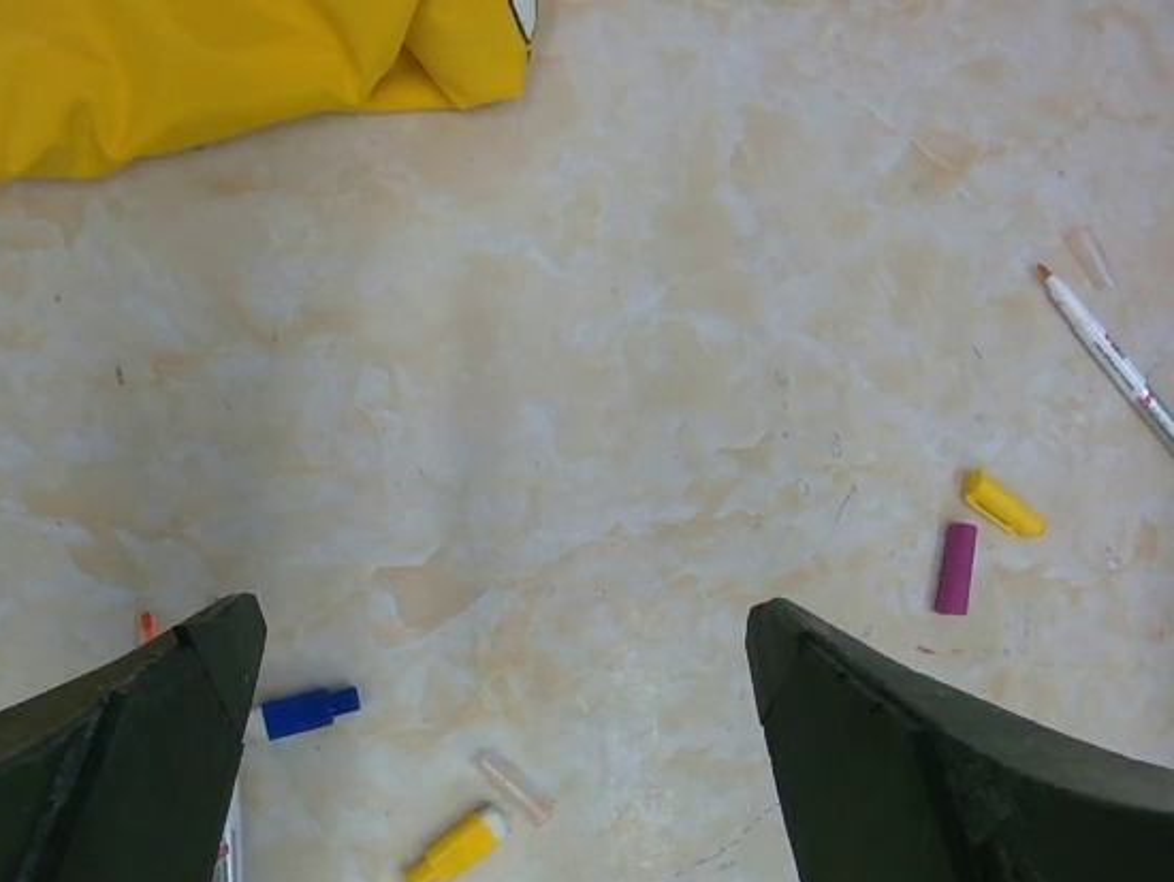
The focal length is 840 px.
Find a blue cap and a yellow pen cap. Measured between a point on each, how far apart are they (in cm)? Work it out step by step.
Blue cap: pixel (299, 714), depth: about 28.8 cm
Yellow pen cap: pixel (987, 496), depth: about 36.8 cm
Difference across the image: about 29.6 cm
Depth difference = 36.8 - 28.8 = 8.0 cm
Total distance = sqrt(difference across the image^2 + depth difference^2) = sqrt(29.6^2 + 8.0^2) = 30.7 cm
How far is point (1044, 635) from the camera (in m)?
0.378
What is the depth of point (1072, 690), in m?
0.379
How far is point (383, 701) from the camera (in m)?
0.306
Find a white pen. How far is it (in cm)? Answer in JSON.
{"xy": [1091, 332], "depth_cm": 39.9}
